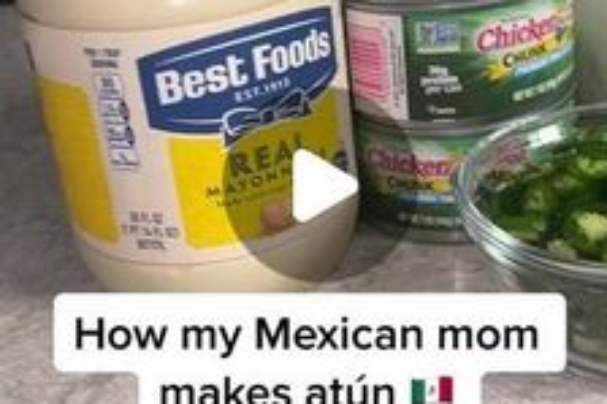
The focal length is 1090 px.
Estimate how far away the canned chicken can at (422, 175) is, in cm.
48.9
